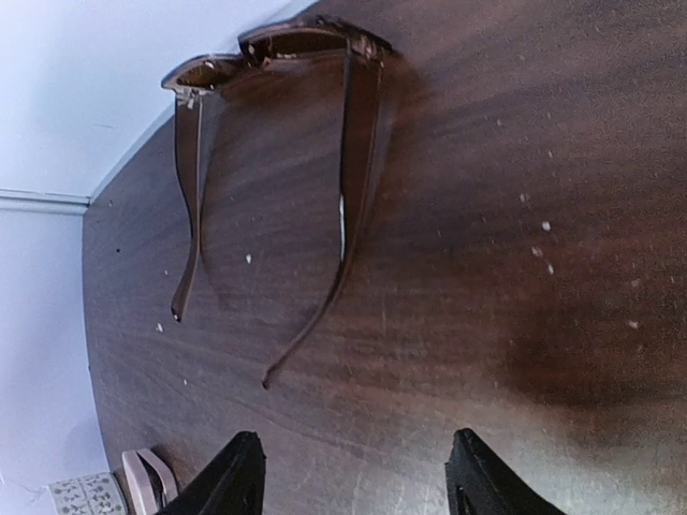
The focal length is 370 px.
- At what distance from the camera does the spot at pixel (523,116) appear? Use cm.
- 10.4 centimeters
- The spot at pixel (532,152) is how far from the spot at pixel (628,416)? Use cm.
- 8.8 centimeters
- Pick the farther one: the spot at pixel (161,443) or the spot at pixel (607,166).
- The spot at pixel (161,443)
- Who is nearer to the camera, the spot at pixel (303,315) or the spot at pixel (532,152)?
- The spot at pixel (532,152)
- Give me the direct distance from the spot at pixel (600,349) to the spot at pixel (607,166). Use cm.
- 5.4 centimeters
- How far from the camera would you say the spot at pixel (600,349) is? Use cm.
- 8.8 centimeters
